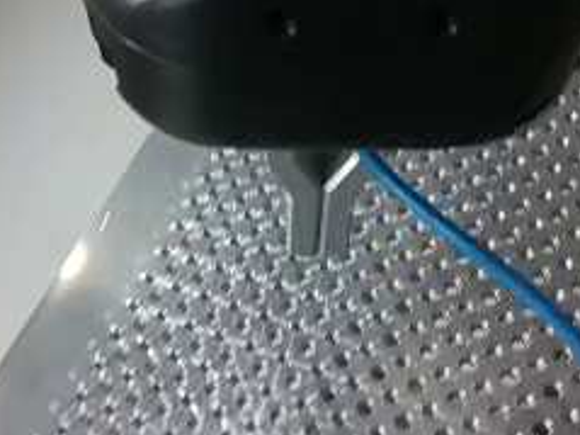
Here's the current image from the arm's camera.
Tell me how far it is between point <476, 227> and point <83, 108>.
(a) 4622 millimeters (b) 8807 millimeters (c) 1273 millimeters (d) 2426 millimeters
(c)
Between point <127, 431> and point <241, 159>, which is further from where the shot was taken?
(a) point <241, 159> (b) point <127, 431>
(a)
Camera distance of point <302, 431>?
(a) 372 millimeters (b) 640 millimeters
(a)
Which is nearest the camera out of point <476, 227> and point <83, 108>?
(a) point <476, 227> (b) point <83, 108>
(a)
